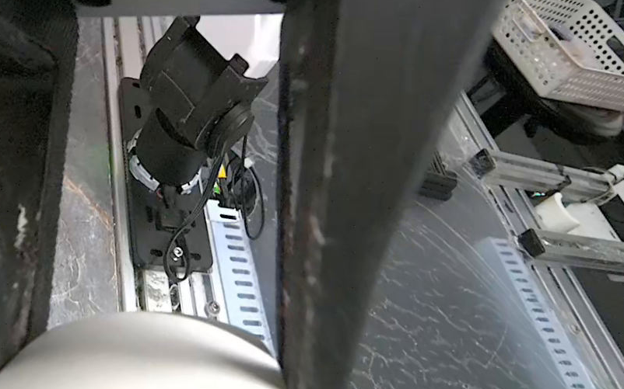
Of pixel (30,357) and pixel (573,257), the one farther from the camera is pixel (573,257).
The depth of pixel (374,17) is 56 millimeters.
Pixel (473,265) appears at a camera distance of 668 millimeters.
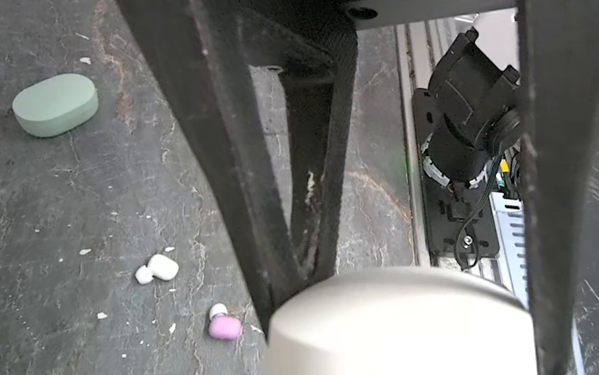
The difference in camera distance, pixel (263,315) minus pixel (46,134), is -354 millimeters.
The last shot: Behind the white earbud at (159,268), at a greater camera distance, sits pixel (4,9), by 137 millimeters.
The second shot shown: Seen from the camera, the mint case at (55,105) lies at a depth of 440 millimeters.
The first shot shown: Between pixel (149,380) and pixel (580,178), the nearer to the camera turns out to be pixel (149,380).
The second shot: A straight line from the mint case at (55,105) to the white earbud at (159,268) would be 163 millimeters long.
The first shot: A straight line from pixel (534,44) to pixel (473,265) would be 657 millimeters long.
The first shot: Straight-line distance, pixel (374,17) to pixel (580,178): 904 millimeters.
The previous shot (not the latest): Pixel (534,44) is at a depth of 1174 millimeters.
